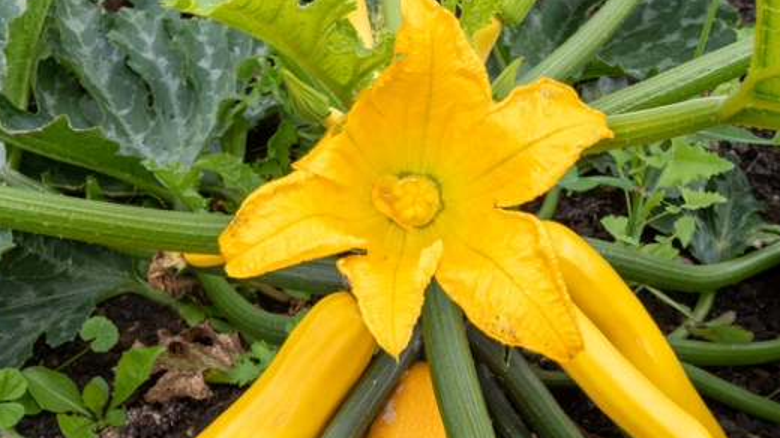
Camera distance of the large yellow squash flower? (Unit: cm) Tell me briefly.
Estimated at 43.7 centimetres.
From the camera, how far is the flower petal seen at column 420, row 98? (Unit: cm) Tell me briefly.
Somewhere near 40.8 centimetres.
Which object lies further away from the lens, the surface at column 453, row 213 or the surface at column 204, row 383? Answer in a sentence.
The surface at column 204, row 383 is more distant.
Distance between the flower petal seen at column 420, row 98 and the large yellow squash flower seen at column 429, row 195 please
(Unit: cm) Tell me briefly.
~4.5 centimetres
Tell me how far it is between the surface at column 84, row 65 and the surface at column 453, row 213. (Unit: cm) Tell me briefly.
Roughly 28.0 centimetres.
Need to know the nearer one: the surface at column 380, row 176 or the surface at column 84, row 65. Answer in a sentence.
The surface at column 380, row 176 is closer to the camera.
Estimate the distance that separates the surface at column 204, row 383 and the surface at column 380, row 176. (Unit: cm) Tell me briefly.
About 23.4 centimetres apart.
